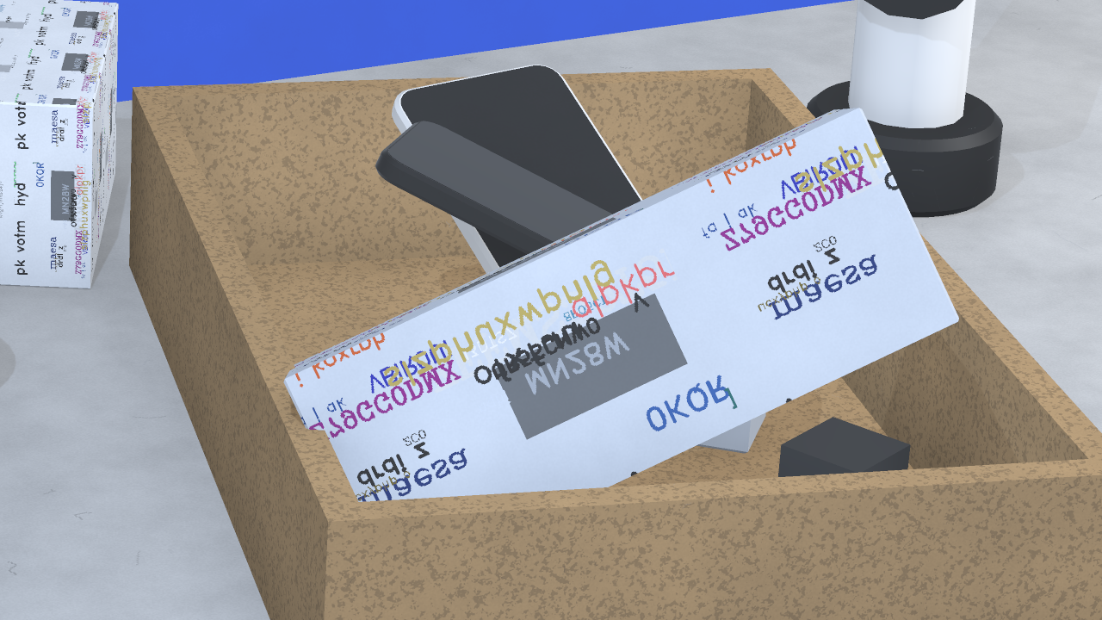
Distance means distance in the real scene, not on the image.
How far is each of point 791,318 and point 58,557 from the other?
0.261 m

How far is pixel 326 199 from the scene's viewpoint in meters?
1.471

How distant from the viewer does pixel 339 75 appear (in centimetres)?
169.4

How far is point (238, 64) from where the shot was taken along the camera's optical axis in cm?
186.0

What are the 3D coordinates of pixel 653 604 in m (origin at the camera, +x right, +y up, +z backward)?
(0.032, -0.091, -1.148)

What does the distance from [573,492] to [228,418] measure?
0.176m

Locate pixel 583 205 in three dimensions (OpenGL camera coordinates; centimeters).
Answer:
(1.2, 3.8, -134.6)

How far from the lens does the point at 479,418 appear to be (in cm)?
116.8

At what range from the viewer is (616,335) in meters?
1.168

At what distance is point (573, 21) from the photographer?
77.11 inches

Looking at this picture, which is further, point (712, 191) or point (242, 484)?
point (242, 484)

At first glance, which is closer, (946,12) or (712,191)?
(712,191)

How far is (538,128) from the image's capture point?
4.522 ft

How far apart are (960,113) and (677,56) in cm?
20.0

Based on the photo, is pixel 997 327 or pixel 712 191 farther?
pixel 997 327

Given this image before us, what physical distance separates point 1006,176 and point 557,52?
0.236 m

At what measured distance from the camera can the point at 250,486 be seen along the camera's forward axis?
4.039 feet
